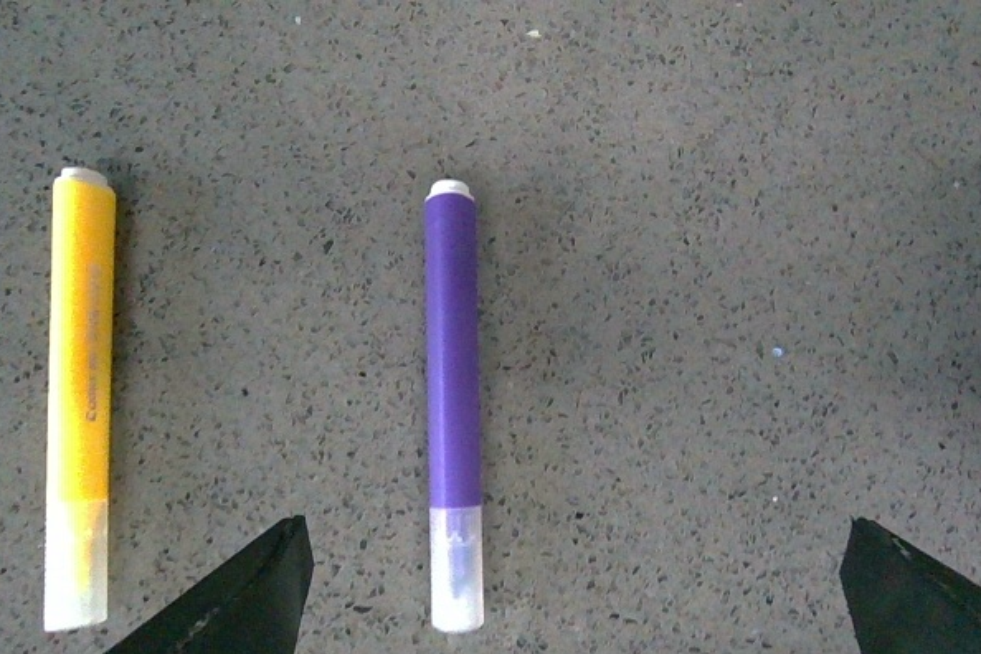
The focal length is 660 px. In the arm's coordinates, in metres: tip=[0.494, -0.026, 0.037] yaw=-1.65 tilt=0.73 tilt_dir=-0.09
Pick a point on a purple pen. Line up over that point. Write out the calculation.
Purple pen: at (453, 372)
Going straight down, the gripper lands at: (528, 544)
Error right in the image: about -0.024 m
Error up in the image: about 0.048 m
Image right, in the arm's axes = (cos(yaw), sin(yaw)) = (cos(-1.65), sin(-1.65)) = (-0.079, -0.997)
Image up, in the arm's axes = (-sin(yaw), cos(yaw)) = (0.997, -0.079)
Move = error right * image right + error up * image up = -0.024 * (-0.079, -0.997) + 0.048 * (0.997, -0.079) = (0.050, 0.020) m
Goal = tip + move = (0.494, -0.026) + (0.050, 0.020) = (0.544, -0.006) m
Distance to move = sqrt(0.050^2 + 0.020^2) = 0.054 m
Lined up before moving (within 0.02 m)? 0.054 >= 0.02, so no
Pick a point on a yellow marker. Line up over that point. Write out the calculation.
Yellow marker: at (83, 199)
Going straight down, the gripper lands at: (528, 544)
Error right in the image: about -0.133 m
Error up in the image: about 0.095 m
Image right, in the arm's axes = (cos(yaw), sin(yaw)) = (cos(-1.65), sin(-1.65)) = (-0.079, -0.997)
Image up, in the arm's axes = (-sin(yaw), cos(yaw)) = (0.997, -0.079)
Move = error right * image right + error up * image up = -0.133 * (-0.079, -0.997) + 0.095 * (0.997, -0.079) = (0.105, 0.125) m
Goal = tip + move = (0.494, -0.026) + (0.105, 0.125) = (0.599, 0.099) m
Distance to move = sqrt(0.105^2 + 0.125^2) = 0.163 m
Lined up before moving (within 0.02 m)? 0.163 >= 0.02, so no
